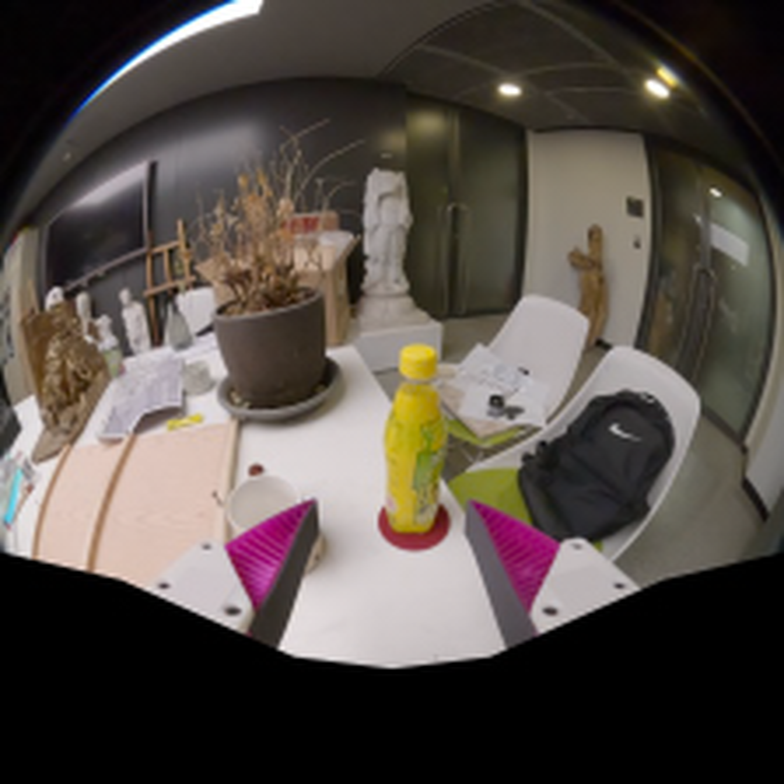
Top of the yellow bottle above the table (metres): 0.229
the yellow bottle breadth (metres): 0.054
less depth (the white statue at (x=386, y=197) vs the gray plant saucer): gray plant saucer
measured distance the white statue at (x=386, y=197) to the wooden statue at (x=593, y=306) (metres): 2.283
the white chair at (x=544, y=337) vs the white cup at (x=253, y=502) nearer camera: white cup
